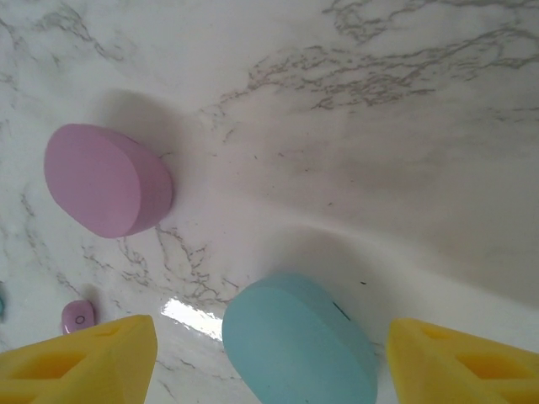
Comparing the purple case @ 105,179 with the purple bud, the object farther away from the gripper's fingertips is the purple bud.
Vertical direction in the photo, the teal case @ 299,341 to the purple case @ 105,179: up.
versus the purple bud, the teal case @ 299,341 in camera depth: closer
To reach the teal case @ 299,341, the purple case @ 105,179 would have to move horizontally in the image, toward the right.
